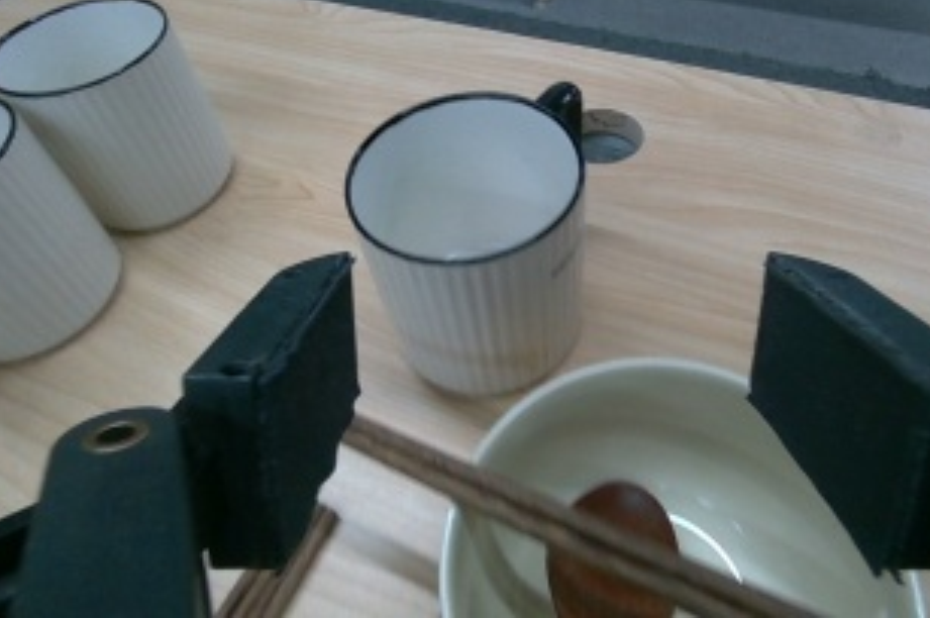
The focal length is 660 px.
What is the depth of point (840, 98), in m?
0.39
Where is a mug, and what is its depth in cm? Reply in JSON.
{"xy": [465, 174], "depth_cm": 28.7}
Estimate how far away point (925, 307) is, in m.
0.29
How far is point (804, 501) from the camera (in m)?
0.20
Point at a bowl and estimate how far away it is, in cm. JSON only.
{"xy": [652, 422], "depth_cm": 21.8}
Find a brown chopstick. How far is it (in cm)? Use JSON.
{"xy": [483, 489], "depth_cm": 18.3}
